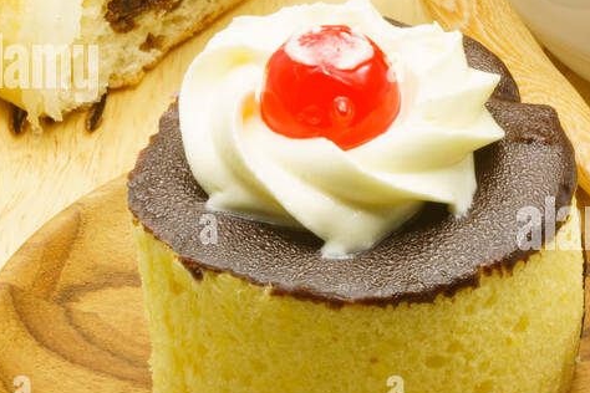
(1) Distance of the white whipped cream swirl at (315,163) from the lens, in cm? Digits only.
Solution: 40.9
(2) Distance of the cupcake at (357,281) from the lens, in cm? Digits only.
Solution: 40.5
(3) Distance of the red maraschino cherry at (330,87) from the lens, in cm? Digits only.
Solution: 41.4
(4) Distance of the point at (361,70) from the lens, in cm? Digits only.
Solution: 41.5
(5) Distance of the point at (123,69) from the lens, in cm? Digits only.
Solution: 53.9
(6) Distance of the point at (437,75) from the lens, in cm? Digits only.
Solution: 42.5
